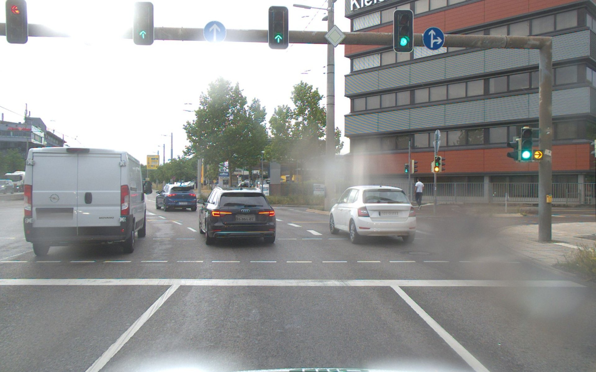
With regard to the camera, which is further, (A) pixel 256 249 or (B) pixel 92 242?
(A) pixel 256 249

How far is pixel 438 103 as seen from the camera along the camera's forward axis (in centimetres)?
4490

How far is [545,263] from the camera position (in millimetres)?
9817

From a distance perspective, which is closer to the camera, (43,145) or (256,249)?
(43,145)

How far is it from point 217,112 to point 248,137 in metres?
3.40

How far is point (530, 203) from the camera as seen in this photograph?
3463 centimetres

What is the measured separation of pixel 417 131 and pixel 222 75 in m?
18.7

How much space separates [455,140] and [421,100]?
5.12m

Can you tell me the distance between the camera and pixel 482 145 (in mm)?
41908

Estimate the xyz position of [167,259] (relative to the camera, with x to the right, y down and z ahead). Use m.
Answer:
(-2.78, 1.49, 10.30)

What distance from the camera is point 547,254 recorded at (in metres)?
10.9

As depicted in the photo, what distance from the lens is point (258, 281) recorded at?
7.98 metres

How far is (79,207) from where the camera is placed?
9.93 m

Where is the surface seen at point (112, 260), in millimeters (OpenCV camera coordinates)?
(-3921, 1520, 10321)

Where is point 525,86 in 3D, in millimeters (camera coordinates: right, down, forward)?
(21136, -8793, 47603)

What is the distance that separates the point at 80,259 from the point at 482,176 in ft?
127

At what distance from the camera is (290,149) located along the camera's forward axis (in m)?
39.5

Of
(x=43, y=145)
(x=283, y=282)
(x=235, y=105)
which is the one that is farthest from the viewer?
(x=235, y=105)

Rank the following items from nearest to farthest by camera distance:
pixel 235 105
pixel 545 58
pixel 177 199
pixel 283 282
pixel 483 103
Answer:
pixel 283 282
pixel 545 58
pixel 177 199
pixel 483 103
pixel 235 105

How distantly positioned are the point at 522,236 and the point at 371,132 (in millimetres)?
35926

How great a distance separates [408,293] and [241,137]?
37.8m

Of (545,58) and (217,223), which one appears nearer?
(217,223)

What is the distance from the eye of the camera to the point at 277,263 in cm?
973
